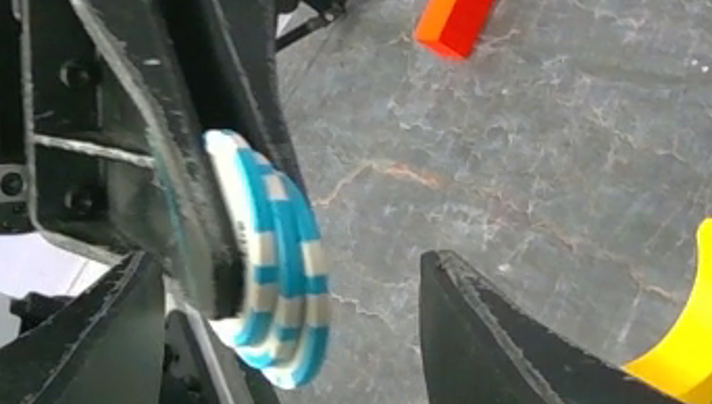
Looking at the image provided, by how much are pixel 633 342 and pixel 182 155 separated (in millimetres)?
271

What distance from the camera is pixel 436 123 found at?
542mm

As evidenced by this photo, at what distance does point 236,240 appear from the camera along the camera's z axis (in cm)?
15.7

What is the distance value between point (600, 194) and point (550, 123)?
58 mm

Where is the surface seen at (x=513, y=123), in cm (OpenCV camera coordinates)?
(8.4, -4.3, 49.1)

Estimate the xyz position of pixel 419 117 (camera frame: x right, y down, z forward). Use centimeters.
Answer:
(3.8, -5.2, 55.7)

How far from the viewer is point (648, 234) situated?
1.305 feet

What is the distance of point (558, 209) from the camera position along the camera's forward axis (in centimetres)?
44.2

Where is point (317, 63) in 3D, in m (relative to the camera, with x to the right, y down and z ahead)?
(-0.030, -0.106, 0.683)

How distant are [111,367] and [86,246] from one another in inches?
4.42

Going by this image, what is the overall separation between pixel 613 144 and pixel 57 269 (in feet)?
1.96

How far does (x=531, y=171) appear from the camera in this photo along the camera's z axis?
46.6cm

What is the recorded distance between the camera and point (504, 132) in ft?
1.61

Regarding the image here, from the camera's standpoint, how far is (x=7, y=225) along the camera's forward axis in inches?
13.80

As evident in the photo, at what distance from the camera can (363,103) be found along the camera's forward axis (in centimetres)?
61.4

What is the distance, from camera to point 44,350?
9.7cm

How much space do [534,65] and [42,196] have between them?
1.119 feet

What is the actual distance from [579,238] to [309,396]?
0.649 feet
